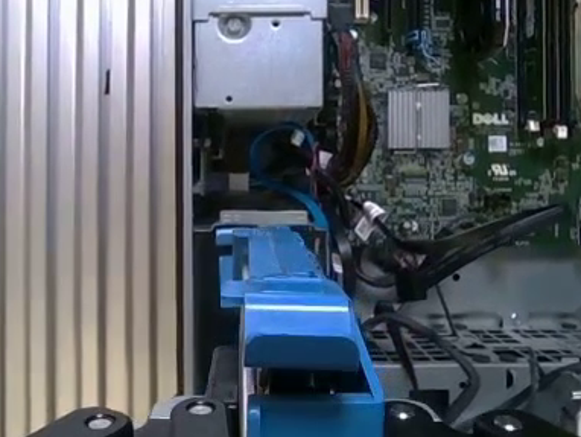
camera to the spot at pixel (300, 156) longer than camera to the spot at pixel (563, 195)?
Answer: no
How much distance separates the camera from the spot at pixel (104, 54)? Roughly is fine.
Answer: 44 centimetres
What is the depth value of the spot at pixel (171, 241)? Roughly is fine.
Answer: 45 centimetres
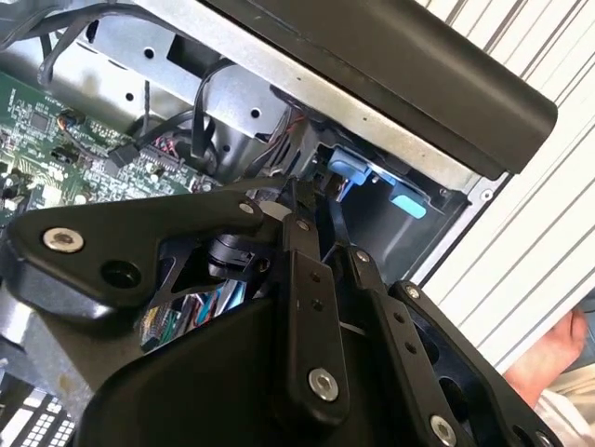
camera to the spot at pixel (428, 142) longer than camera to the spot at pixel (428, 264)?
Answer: no
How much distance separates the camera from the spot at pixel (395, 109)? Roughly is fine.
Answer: 14 centimetres
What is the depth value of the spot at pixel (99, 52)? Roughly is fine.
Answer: 19 centimetres
